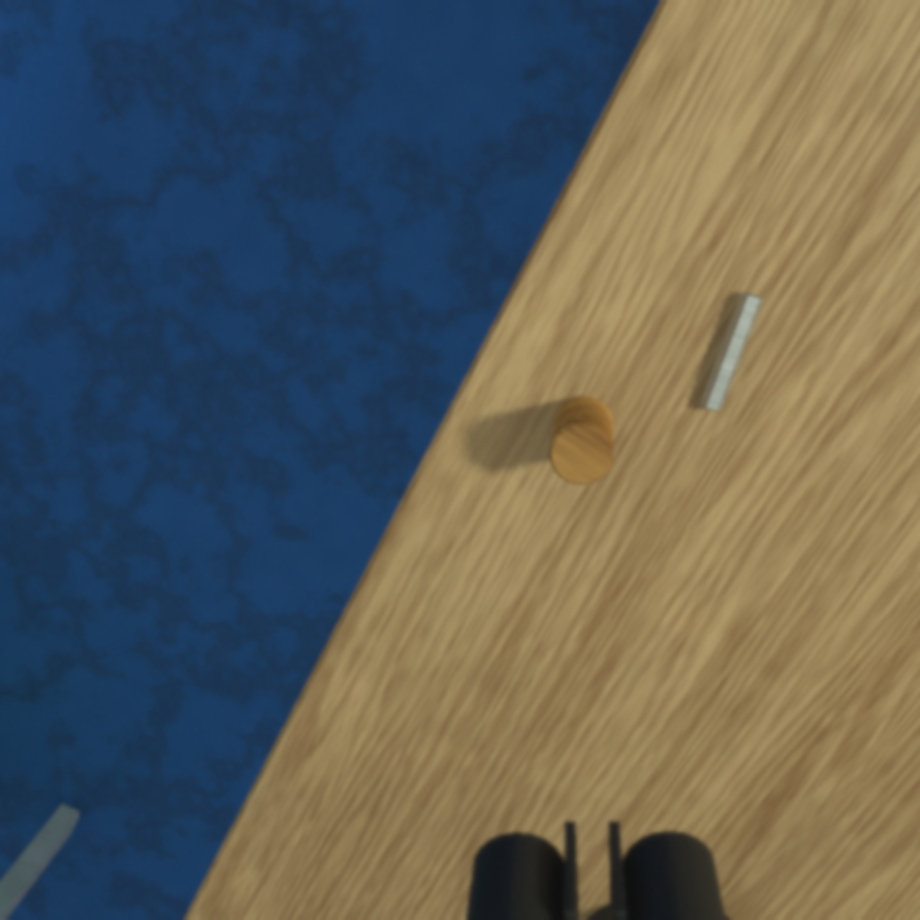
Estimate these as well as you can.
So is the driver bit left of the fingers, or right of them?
Should be right.

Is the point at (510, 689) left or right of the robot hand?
Looks like left.

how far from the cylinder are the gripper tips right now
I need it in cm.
The gap is 21.7 centimetres.

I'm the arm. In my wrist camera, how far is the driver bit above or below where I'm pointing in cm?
Go 1.2 centimetres up.

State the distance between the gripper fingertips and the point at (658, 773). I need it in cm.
The point at (658, 773) is 31.3 centimetres away.

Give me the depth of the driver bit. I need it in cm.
33.7 centimetres or so.

